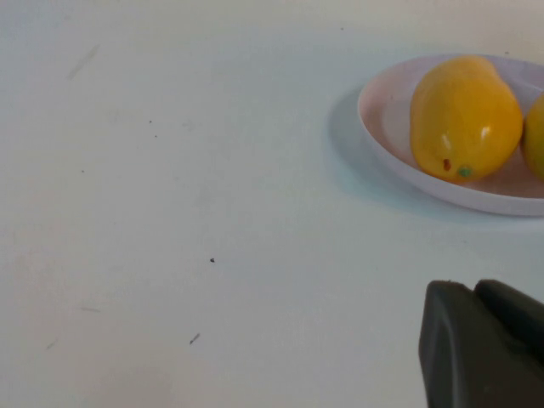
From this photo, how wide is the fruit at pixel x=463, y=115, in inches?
2.6 in

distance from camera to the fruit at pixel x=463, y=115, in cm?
29.5 cm

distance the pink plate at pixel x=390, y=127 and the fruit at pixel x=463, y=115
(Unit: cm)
8.9 cm

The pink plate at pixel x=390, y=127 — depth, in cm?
38.1 cm

